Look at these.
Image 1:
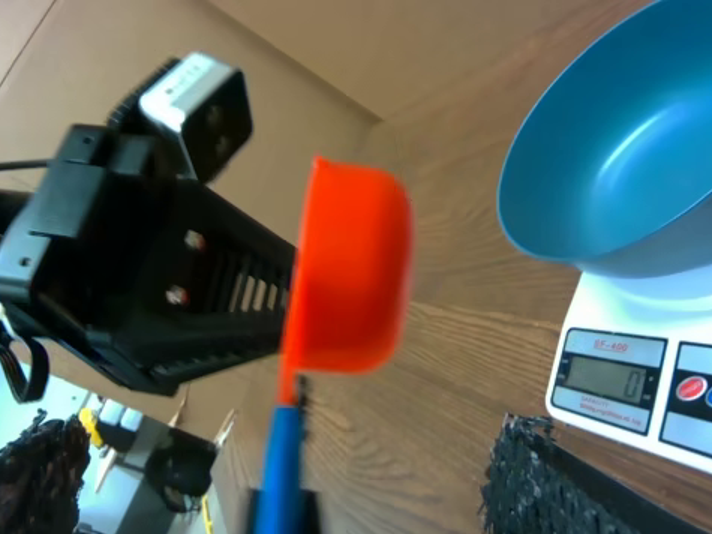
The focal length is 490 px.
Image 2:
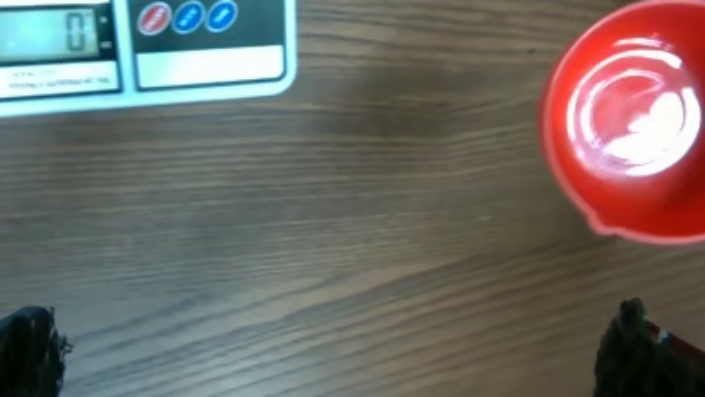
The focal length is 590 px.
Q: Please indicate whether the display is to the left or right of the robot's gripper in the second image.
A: Left
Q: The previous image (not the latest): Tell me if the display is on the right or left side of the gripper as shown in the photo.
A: Right
